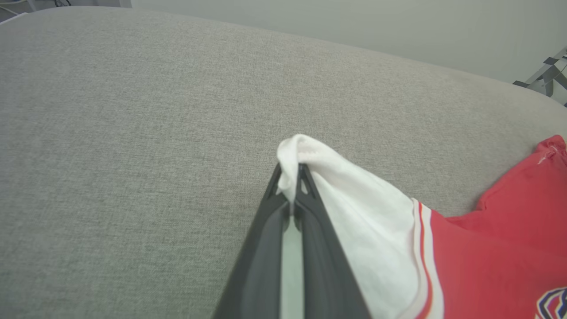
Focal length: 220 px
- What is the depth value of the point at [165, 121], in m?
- 0.178 meters
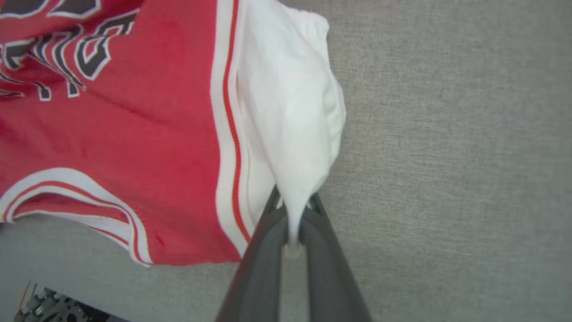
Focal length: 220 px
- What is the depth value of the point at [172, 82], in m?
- 0.133 meters
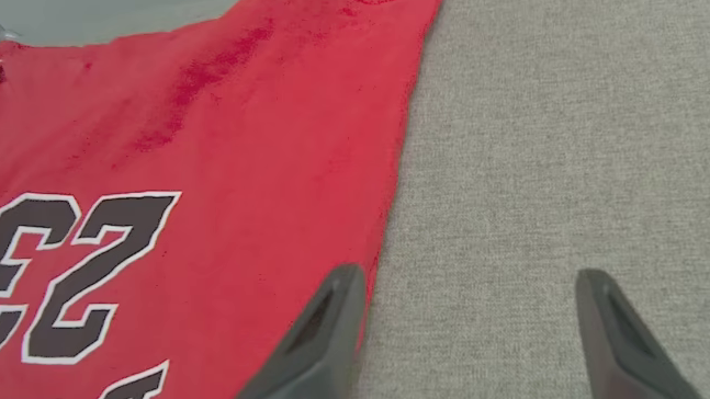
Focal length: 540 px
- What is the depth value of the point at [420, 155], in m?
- 0.235 meters
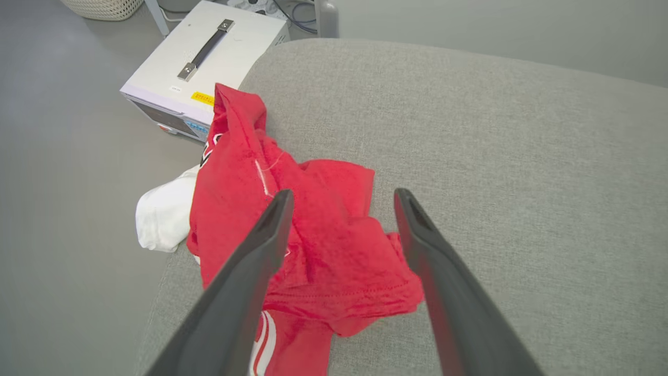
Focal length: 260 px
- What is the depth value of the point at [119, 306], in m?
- 0.569 meters
